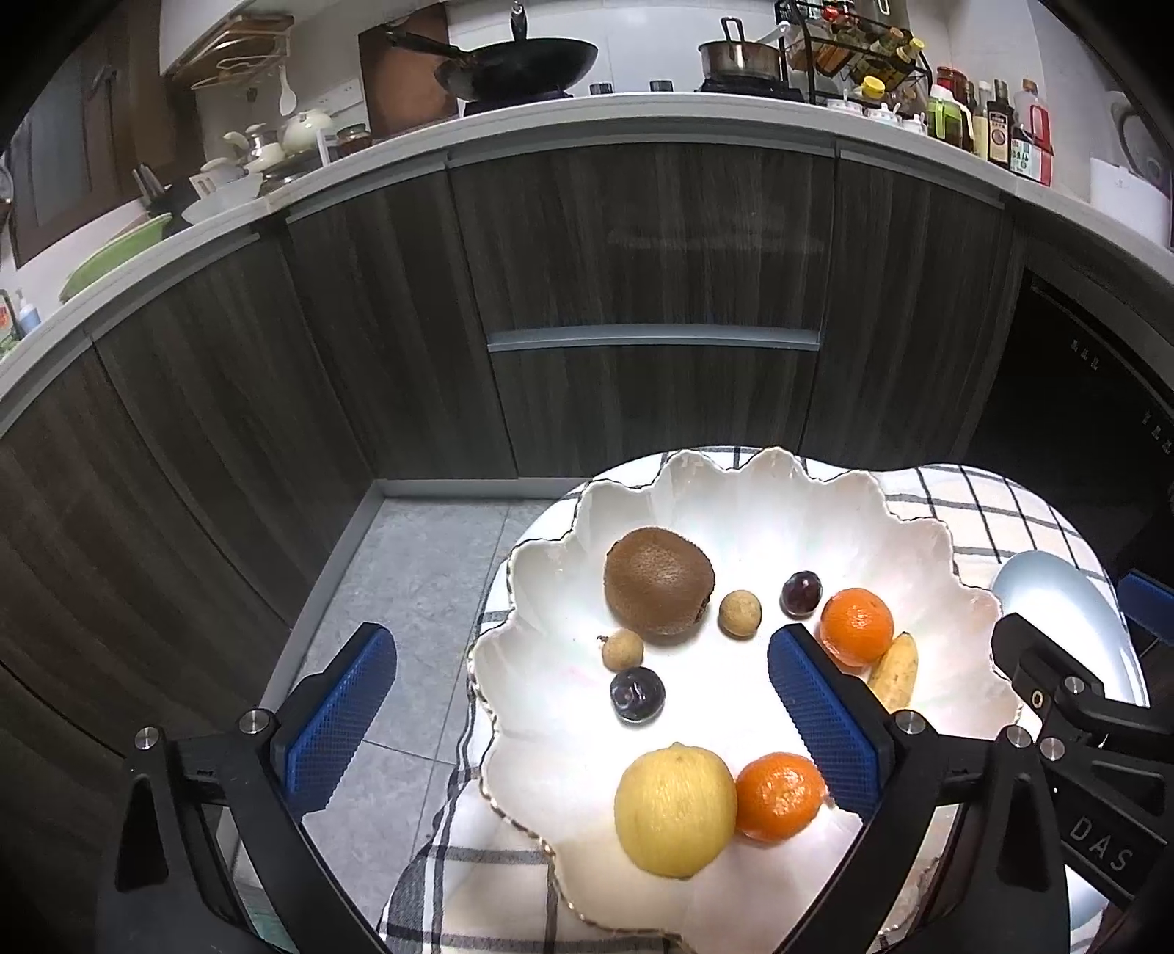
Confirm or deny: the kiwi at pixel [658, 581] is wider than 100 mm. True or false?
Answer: False.
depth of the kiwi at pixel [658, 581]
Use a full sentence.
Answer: In camera coordinates, the kiwi at pixel [658, 581] has a depth of 235 mm.
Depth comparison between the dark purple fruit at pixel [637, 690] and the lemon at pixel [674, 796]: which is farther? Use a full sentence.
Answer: Of the dark purple fruit at pixel [637, 690] and the lemon at pixel [674, 796], the more distant from the viewpoint is the dark purple fruit.
